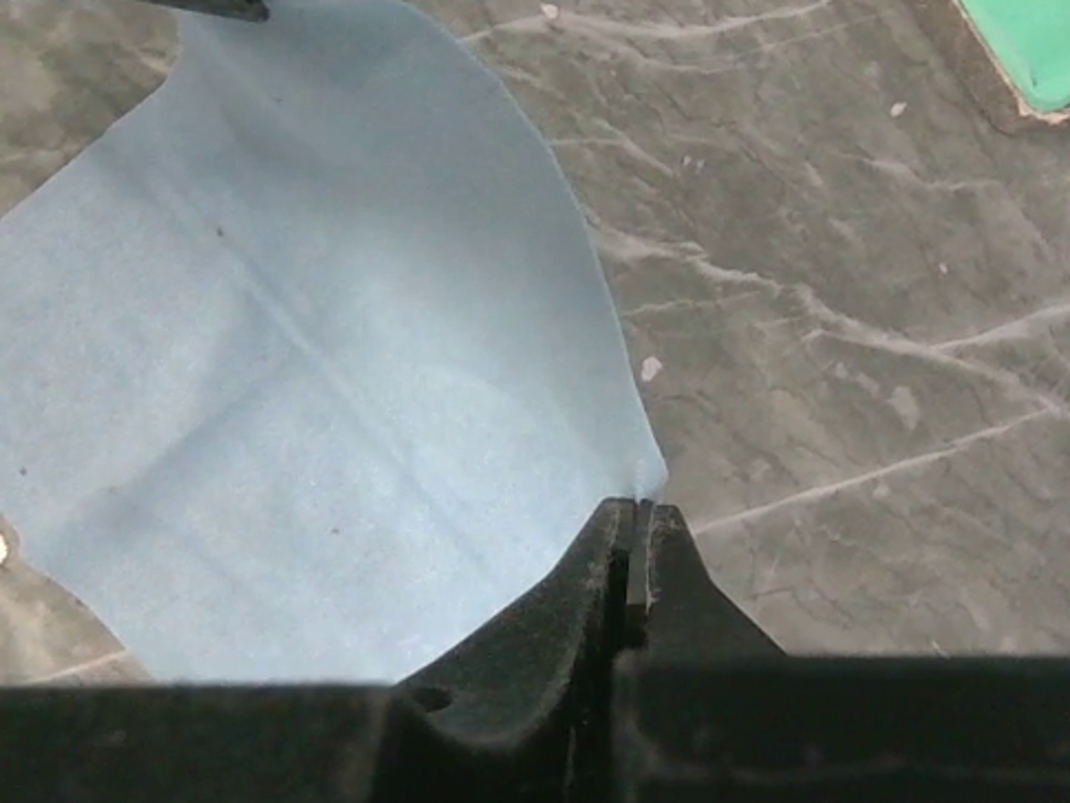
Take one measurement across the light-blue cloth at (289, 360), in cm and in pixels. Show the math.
True size ≈ 12.7 cm
Endpoints: (37, 567), (548, 149)
Size in pixels = √((548 − 37)² + (567 − 149)²) = 660 px
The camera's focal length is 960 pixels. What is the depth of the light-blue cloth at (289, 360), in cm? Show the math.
Distance from the camera = focal length × true size ÷ size in pixels = 960 × 12.7 ÷ 660 = 18.5 cm
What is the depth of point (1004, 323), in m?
0.205
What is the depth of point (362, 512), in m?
0.189
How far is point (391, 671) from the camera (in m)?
0.191
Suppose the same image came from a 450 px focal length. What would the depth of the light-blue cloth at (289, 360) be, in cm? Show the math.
Distance from the camera = focal length × true size ÷ size in pixels = 450 × 12.7 ÷ 660 = 8.7 cm
